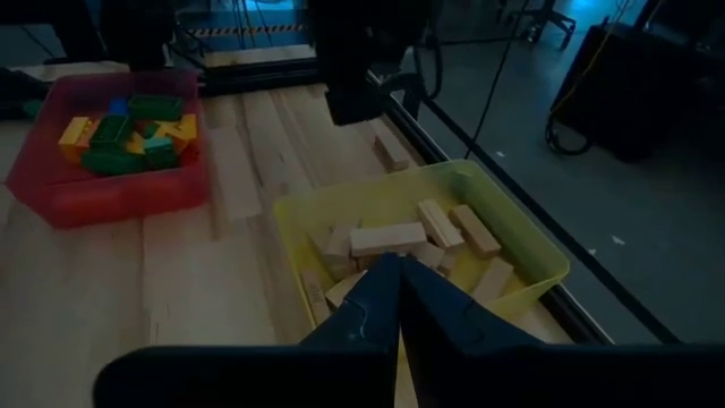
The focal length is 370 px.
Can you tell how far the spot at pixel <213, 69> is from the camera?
674 mm
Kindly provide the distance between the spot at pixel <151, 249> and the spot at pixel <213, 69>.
406 mm
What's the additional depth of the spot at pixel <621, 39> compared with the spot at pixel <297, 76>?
1318 mm
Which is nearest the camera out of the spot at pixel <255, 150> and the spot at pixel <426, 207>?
the spot at pixel <426, 207>
